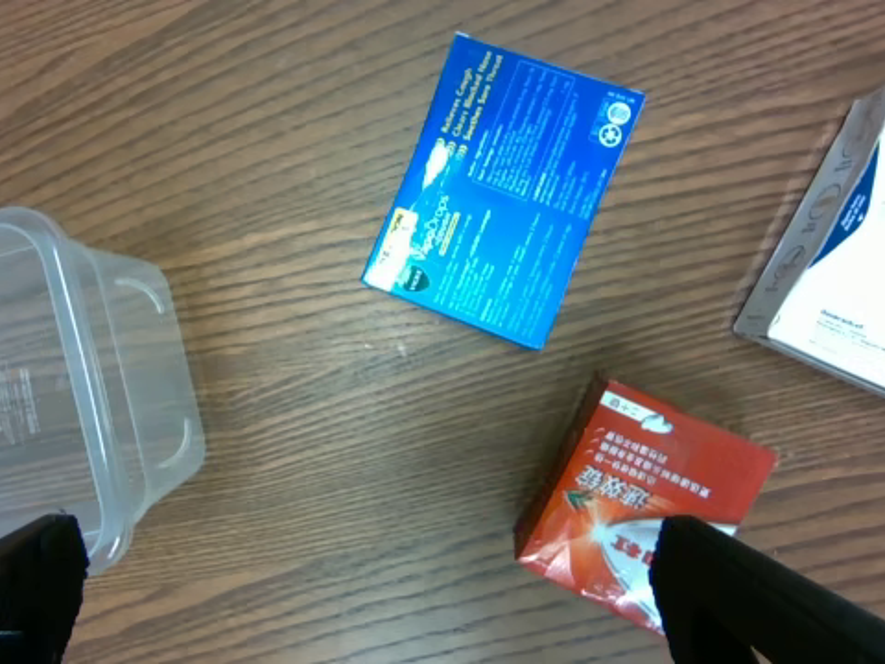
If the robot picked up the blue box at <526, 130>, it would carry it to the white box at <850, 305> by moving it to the right in the frame.
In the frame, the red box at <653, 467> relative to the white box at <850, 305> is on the left.
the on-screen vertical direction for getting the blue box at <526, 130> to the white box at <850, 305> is down
